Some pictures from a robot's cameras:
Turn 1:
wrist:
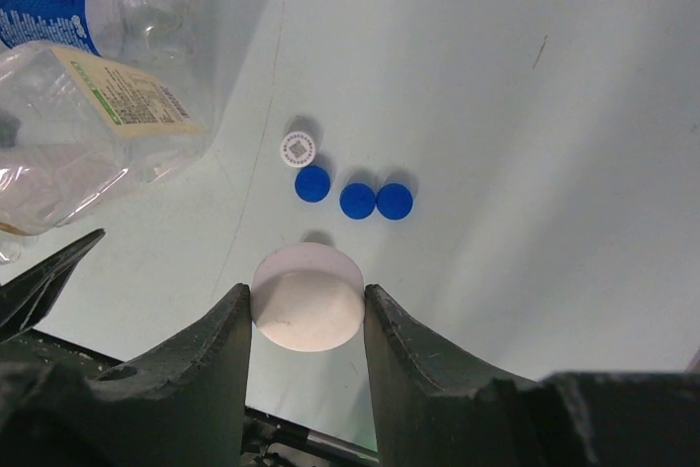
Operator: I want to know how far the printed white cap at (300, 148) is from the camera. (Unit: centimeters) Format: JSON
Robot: {"result_cm": 34.7}
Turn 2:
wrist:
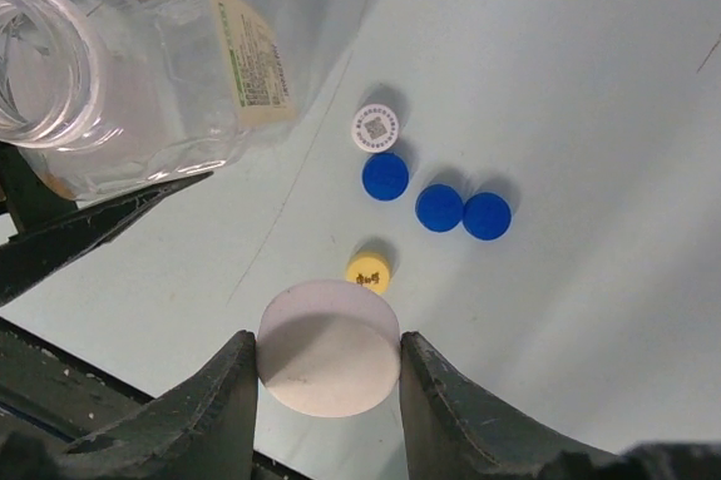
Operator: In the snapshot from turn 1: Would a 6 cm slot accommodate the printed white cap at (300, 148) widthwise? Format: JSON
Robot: {"result": true}
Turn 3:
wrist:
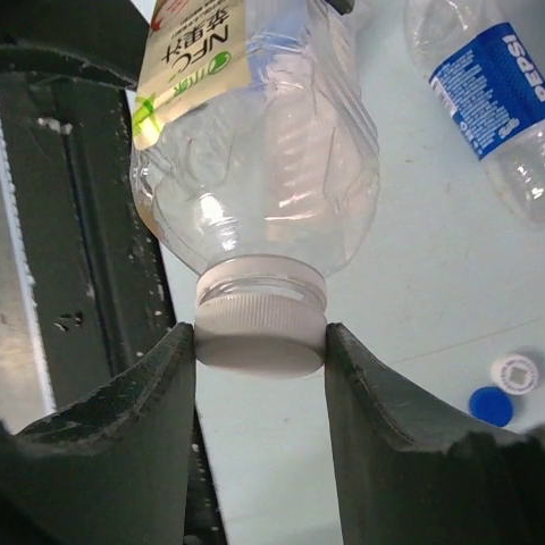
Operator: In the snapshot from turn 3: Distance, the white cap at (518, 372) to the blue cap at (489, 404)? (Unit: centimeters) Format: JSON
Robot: {"result_cm": 3.2}
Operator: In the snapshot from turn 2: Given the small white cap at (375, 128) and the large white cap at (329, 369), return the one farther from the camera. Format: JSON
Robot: {"result": "small white cap"}
